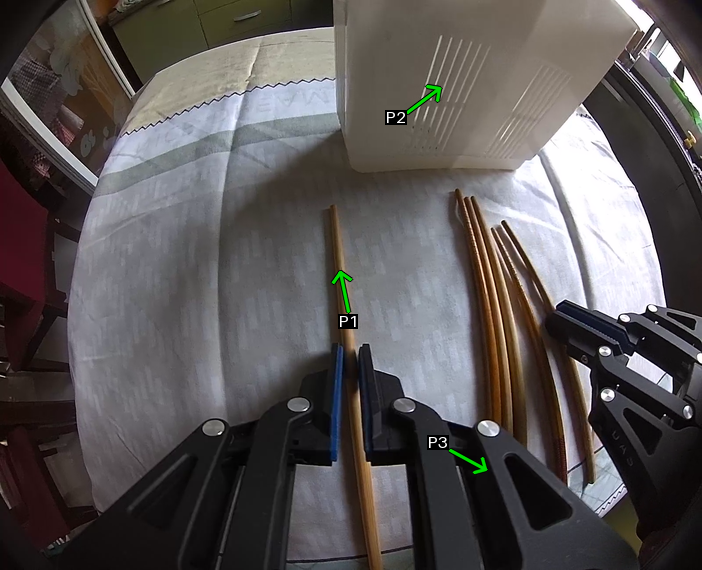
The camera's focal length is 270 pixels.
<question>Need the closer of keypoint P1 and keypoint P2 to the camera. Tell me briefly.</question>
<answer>Of keypoint P1 and keypoint P2, the lower depth value goes to keypoint P2.</answer>
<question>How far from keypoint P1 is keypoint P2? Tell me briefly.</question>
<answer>Measured point to point, keypoint P2 and keypoint P1 are 103 millimetres apart.</answer>
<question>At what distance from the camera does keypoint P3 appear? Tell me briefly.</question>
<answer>In this image, the depth of keypoint P3 is roughly 50 millimetres.</answer>
